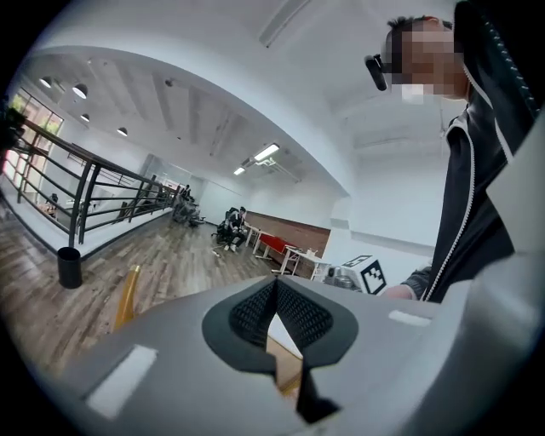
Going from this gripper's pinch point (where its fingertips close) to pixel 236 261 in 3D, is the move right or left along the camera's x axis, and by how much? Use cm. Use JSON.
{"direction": "left", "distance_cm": 87.2}

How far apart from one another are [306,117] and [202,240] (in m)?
3.60

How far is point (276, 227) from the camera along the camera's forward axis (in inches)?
168.65

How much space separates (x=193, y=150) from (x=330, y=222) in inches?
239.34

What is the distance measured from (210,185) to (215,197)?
574 millimetres

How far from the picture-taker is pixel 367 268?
0.609 feet

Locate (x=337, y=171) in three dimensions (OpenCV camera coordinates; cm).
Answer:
(110.0, -71.8, 201.8)

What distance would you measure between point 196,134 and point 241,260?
5180mm

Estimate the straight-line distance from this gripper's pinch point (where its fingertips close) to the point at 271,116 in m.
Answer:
1.65

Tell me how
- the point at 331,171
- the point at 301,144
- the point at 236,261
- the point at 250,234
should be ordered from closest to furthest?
the point at 301,144 → the point at 331,171 → the point at 236,261 → the point at 250,234

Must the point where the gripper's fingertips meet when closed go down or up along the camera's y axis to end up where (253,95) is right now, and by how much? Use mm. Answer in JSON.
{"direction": "up", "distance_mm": 1378}

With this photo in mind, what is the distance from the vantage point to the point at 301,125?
1524mm

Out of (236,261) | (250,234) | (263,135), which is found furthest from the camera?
(250,234)

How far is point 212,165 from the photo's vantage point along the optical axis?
5.30 metres

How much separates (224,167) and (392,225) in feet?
19.73

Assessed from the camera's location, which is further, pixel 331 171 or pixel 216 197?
pixel 216 197

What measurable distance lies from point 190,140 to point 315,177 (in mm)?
5520

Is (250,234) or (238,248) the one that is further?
(250,234)

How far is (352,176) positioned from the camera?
233.6 cm

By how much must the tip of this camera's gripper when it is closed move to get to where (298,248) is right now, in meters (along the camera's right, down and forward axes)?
(0.598, 0.808, 2.937)

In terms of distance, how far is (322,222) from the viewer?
9.785 ft

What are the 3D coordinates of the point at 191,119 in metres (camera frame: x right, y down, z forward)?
(-2.781, -3.158, 3.295)

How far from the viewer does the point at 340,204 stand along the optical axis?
2.45 metres

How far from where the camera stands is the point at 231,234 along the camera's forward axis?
3.42 metres

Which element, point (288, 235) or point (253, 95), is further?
point (288, 235)

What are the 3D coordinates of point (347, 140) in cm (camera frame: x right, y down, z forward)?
(148.8, -145.5, 216.4)

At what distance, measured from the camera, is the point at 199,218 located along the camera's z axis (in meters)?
4.48
